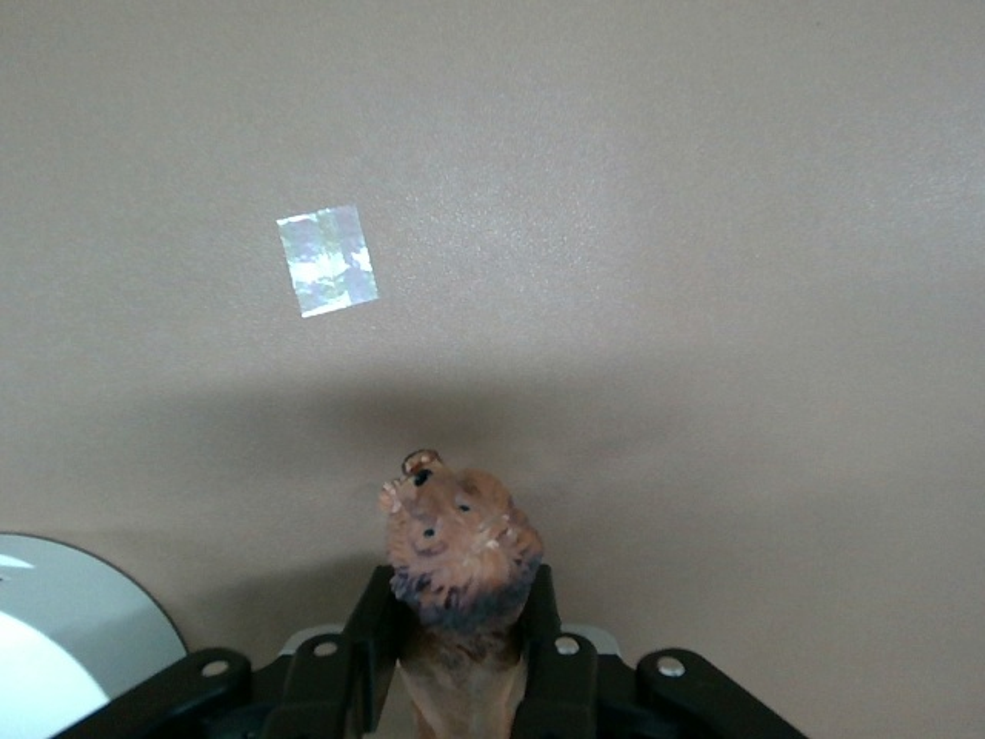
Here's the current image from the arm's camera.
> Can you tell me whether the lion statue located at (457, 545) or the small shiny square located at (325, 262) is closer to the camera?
The lion statue
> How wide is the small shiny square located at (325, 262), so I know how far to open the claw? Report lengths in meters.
Around 0.024 m
